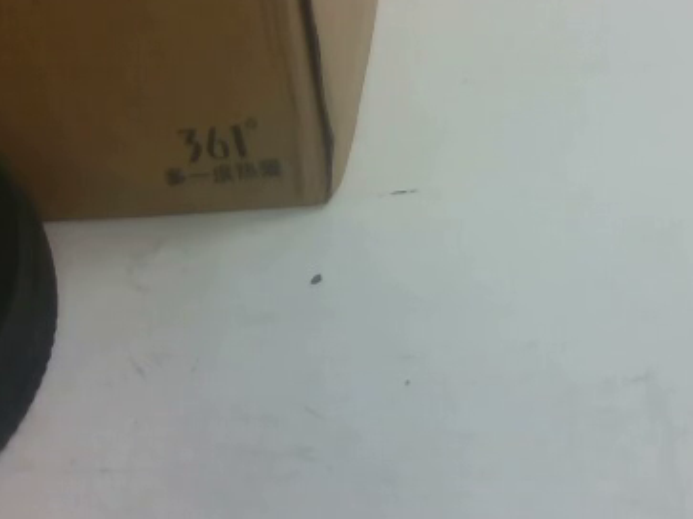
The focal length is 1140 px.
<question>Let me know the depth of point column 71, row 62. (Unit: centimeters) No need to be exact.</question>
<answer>It's 34 centimeters away.</answer>
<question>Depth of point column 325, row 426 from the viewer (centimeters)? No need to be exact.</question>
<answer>Estimated at 30 centimeters.</answer>
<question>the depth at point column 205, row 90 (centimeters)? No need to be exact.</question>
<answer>Close to 34 centimeters.</answer>
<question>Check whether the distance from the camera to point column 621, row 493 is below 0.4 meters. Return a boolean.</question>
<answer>true</answer>
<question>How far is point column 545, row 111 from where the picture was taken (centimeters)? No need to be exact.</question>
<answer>Maybe 40 centimeters.</answer>
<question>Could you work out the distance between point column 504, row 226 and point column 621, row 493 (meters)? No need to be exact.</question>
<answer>Looks like 0.11 meters.</answer>
